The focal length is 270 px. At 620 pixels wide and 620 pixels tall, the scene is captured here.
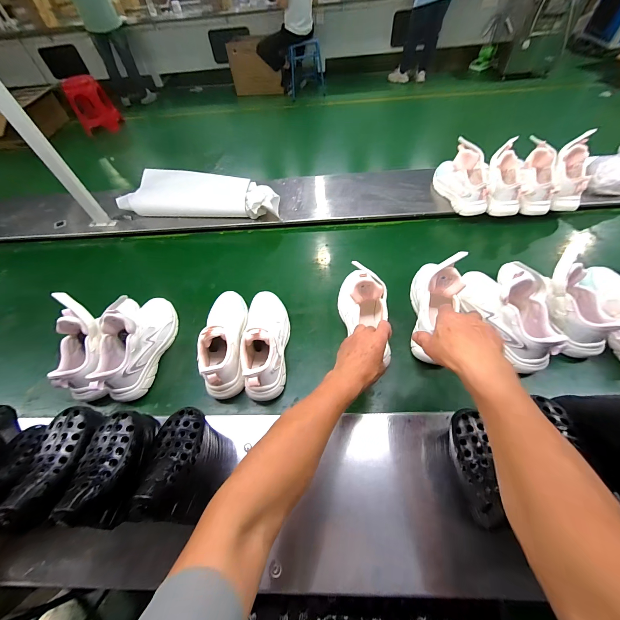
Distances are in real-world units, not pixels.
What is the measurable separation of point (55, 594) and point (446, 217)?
5.865ft

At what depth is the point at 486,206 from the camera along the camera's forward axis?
77.9 cm

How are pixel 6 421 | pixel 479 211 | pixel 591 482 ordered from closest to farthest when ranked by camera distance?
pixel 591 482, pixel 6 421, pixel 479 211

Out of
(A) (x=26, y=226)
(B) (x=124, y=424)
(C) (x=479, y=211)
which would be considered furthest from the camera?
(A) (x=26, y=226)

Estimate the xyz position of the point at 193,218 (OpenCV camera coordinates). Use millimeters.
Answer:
(-384, -301, 896)

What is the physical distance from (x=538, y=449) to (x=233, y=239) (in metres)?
0.816

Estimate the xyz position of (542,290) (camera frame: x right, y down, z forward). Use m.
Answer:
(0.445, -0.037, 0.522)

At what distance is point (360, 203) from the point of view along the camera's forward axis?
870 mm

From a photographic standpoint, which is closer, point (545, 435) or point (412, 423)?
point (545, 435)

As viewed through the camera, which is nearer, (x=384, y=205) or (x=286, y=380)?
(x=286, y=380)

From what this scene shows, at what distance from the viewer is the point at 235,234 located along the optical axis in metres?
0.850

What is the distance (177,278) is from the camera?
2.545ft

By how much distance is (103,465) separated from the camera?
13.98 inches

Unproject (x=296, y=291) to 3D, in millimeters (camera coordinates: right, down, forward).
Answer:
(-36, -48, 733)

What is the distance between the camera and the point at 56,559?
425mm

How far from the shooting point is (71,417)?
1.383 ft

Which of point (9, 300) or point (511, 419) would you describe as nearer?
point (511, 419)

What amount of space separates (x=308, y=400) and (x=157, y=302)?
0.492m

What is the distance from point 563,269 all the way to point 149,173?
110.2 cm

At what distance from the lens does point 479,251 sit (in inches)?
30.46

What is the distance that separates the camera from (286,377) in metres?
0.582

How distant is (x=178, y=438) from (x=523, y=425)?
1.371ft

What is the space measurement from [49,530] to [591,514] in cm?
68.0
